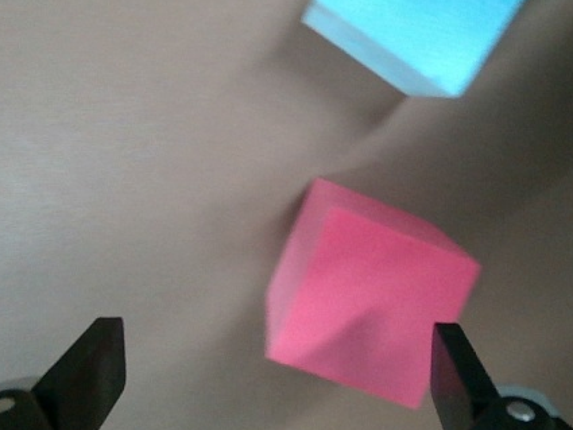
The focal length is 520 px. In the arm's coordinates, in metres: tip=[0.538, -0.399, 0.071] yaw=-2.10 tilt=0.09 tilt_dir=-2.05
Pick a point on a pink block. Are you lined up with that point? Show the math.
Pink block: pixel (368, 274)
Going straight down, the gripper lands at: (277, 321)
Offset right in the picture ≈ 0.032 m
Offset up in the picture ≈ 0.016 m
Picture right, in the arm's axes = (cos(yaw), sin(yaw)) = (cos(-2.10), sin(-2.10)) = (-0.505, -0.863)
Picture up, in the arm's axes = (-sin(yaw), cos(yaw)) = (0.863, -0.505)
Move = offset right × picture right + offset up × picture up = 0.032 × (-0.505, -0.863) + 0.016 × (0.863, -0.505) = (-0.002, -0.036) m
New position = tip + move = (0.538, -0.399) + (-0.002, -0.036) = (0.536, -0.435) m
Distance to move = √((-0.002)² + (-0.036)²) = 0.036 m
Lined up (within 0.02 m)? 0.036 ≥ 0.02, so no
